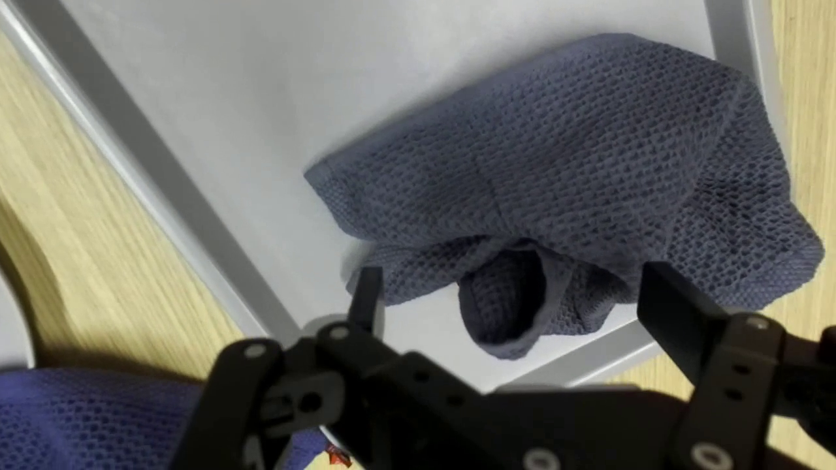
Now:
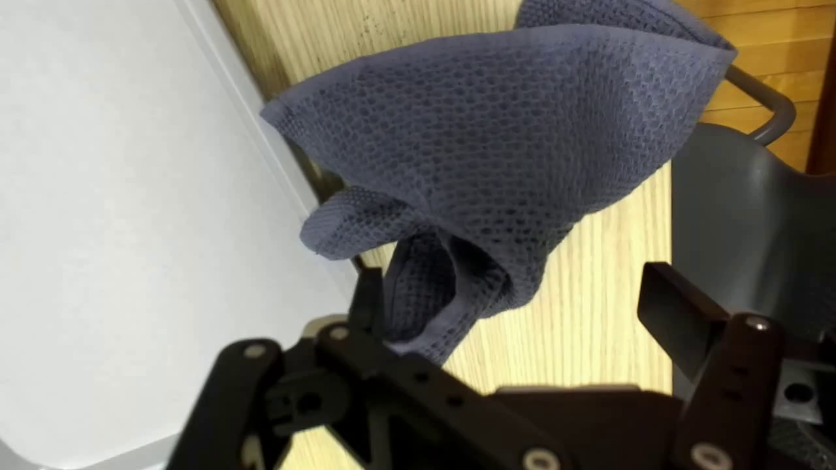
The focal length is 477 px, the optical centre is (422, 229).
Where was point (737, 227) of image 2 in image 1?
out of view
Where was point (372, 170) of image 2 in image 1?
moved
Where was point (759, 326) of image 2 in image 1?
on the gripper
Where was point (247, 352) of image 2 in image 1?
on the gripper
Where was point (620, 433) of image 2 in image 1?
on the gripper
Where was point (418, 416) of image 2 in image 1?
on the gripper
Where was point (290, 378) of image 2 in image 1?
on the gripper
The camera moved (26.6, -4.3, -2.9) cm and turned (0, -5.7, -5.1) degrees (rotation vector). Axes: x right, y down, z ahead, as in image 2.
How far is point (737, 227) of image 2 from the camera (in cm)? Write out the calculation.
In image 1: out of view, so can't triangulate
Depth by eye ≈ 59.7 cm
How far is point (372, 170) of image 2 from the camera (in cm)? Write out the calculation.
In image 1: it moved, so can't triangulate
Depth by eye ≈ 20.8 cm
